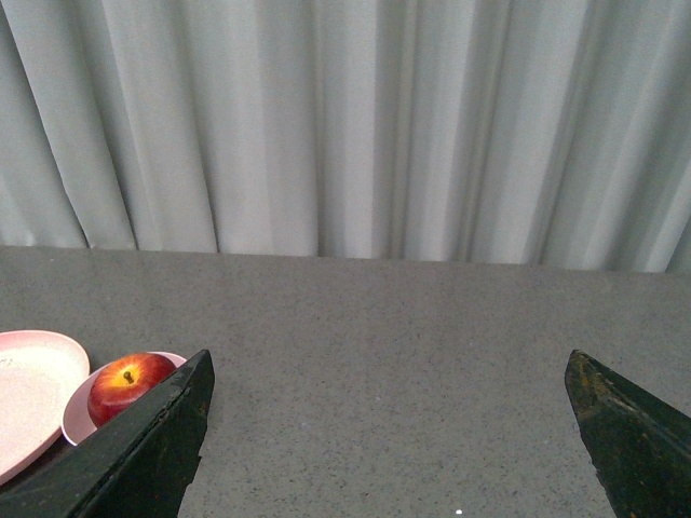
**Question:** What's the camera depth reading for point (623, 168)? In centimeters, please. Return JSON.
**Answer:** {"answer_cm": 63.7}

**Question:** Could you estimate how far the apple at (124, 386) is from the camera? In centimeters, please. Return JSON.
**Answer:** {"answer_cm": 37.9}

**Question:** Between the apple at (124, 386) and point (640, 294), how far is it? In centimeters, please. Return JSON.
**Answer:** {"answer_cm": 70.5}

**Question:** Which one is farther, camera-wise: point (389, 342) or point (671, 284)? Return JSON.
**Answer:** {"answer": "point (671, 284)"}

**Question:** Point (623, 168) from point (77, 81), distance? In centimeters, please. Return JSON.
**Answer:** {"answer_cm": 80.3}

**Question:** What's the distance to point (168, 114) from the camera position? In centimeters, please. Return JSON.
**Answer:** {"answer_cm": 61.4}

